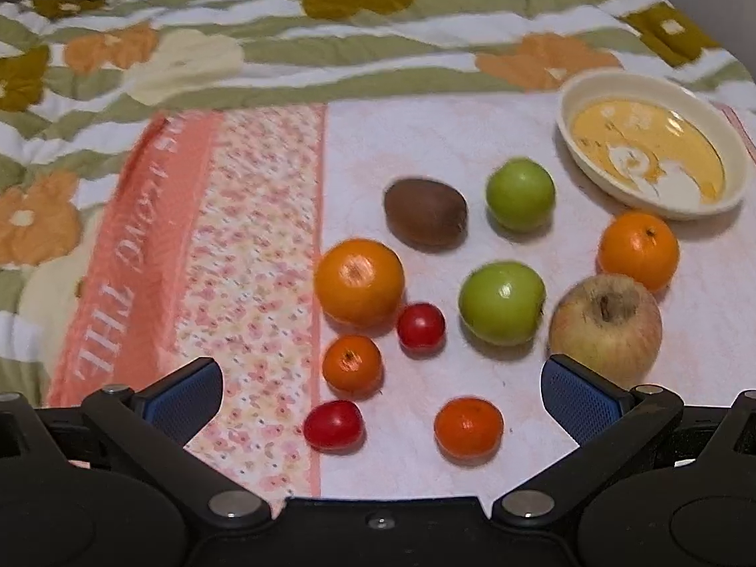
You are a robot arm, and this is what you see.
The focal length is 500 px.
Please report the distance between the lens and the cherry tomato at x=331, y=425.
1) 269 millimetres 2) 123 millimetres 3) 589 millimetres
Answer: 1) 269 millimetres
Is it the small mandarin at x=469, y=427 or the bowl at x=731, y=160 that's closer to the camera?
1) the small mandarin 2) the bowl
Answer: 1) the small mandarin
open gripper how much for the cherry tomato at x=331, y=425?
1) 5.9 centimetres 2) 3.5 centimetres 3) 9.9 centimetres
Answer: 2) 3.5 centimetres
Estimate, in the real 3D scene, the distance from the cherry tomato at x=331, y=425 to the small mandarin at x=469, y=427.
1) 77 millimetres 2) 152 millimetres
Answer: 1) 77 millimetres
